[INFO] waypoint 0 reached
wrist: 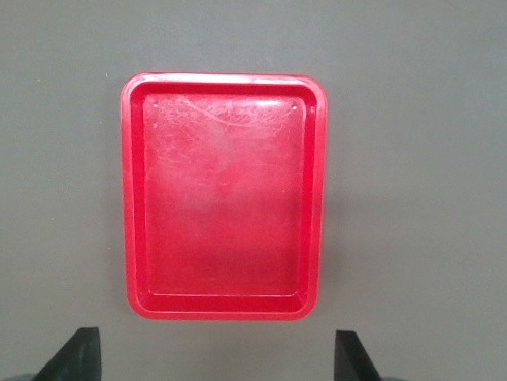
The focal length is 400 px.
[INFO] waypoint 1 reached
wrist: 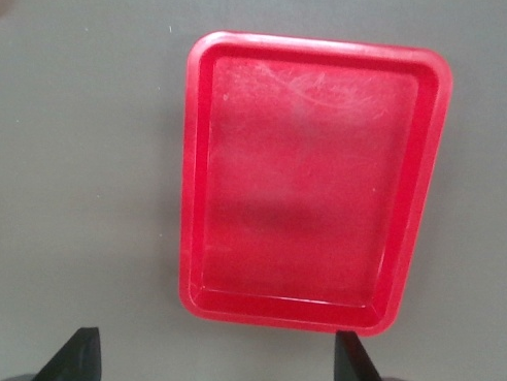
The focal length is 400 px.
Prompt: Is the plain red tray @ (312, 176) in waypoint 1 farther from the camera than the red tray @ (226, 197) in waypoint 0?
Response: No.

